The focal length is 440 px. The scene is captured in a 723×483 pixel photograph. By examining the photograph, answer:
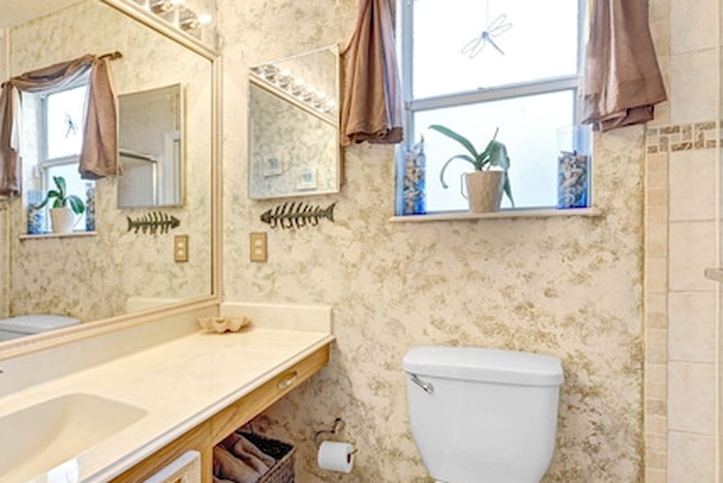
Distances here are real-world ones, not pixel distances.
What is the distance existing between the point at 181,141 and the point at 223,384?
1.05 m

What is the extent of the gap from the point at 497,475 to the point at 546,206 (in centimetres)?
85

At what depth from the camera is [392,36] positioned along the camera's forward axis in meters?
1.59

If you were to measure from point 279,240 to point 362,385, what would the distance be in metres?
0.66

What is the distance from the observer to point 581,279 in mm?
1487

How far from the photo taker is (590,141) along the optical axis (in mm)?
1481

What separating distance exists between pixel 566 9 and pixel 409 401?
140 cm

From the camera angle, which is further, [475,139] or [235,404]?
[475,139]

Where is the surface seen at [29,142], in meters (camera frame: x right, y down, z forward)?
(-0.94, -0.28, 1.12)

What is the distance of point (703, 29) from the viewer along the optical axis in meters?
1.35

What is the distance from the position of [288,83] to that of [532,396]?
4.65 feet

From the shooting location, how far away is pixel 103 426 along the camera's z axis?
3.43ft

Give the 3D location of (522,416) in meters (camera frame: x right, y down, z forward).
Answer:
(0.45, 0.50, 1.36)

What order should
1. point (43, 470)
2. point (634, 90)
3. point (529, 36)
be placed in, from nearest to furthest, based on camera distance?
point (43, 470)
point (634, 90)
point (529, 36)

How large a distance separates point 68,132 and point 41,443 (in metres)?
0.88

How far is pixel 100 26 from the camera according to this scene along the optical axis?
52.0 inches

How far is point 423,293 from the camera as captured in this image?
1630mm

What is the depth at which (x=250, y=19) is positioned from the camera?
1.82 meters

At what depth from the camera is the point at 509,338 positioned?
61.1 inches

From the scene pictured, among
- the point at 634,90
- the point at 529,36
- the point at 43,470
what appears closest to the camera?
the point at 43,470

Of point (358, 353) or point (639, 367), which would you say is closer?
point (639, 367)

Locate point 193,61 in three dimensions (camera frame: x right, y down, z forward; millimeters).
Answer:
(-716, -760, 1739)

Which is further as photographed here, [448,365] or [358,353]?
[358,353]
